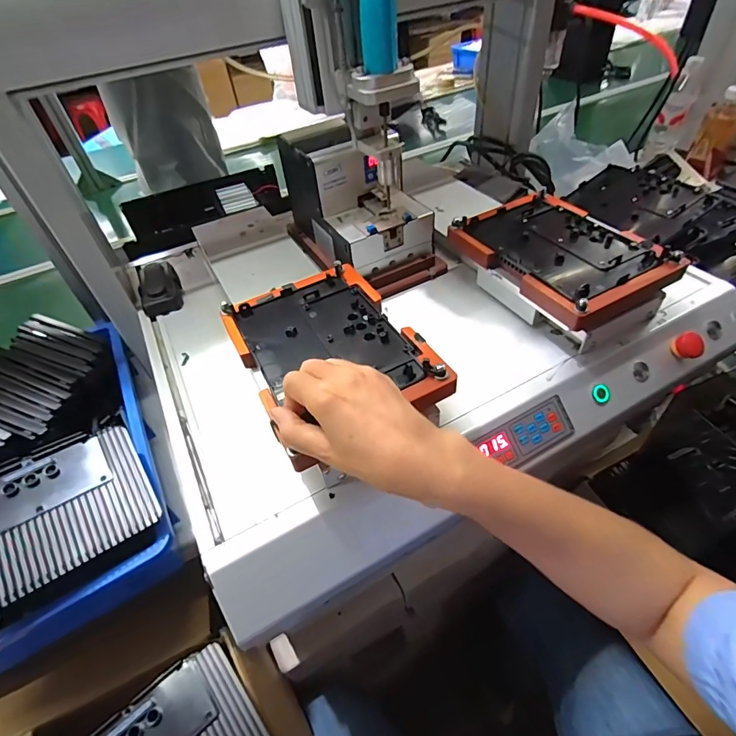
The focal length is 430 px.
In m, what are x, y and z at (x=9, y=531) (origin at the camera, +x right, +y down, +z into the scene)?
(-0.344, 0.157, 0.411)

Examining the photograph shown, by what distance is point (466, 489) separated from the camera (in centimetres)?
26.8

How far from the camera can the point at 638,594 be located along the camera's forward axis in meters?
0.299

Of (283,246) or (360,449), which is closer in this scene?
(360,449)

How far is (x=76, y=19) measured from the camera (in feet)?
1.352

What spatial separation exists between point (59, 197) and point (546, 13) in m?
0.667

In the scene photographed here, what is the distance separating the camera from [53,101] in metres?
1.114

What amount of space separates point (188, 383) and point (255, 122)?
1.410 meters

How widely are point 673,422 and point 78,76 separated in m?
0.819

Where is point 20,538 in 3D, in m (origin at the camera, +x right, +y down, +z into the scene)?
(-0.333, 0.163, 0.409)

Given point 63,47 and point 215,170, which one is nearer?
point 63,47

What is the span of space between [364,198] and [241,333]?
0.853 feet

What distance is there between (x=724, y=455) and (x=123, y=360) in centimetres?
84.0

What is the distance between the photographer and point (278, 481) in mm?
395

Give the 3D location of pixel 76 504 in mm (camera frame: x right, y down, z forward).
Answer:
(-299, 140, 439)

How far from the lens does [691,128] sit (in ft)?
3.047

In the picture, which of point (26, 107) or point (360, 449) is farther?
point (26, 107)

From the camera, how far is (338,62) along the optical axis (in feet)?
1.373

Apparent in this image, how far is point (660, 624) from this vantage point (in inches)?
11.92

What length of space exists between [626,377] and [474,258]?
0.216m

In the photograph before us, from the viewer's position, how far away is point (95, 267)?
0.522 metres

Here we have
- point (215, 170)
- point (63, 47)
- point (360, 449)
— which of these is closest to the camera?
point (360, 449)

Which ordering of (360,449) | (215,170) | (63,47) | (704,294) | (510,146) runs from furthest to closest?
(215,170) > (510,146) > (704,294) > (63,47) > (360,449)
